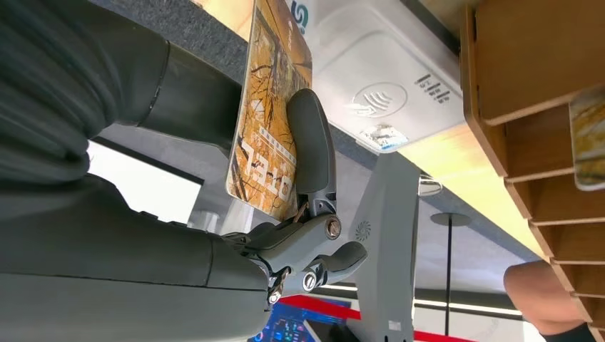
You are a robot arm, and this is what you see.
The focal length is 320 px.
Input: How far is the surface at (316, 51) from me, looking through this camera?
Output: That's 13.3 centimeters.
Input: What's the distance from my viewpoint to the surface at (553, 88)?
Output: 9.9 centimeters, roughly.
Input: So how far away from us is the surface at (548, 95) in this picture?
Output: It's about 9.9 centimeters away.
